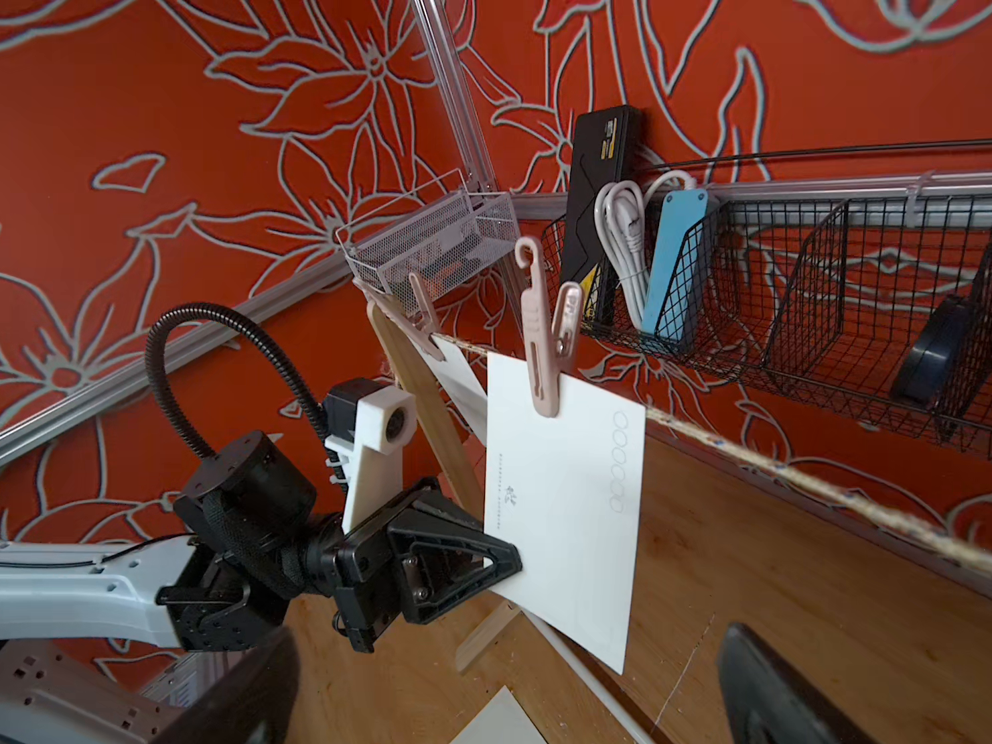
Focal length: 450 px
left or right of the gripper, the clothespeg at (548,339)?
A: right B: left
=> A
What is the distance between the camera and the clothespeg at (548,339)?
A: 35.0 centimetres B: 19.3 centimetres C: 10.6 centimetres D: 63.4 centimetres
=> B
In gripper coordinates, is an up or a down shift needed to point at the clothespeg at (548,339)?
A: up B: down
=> A
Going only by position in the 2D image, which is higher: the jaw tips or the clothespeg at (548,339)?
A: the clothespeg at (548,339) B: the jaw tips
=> A
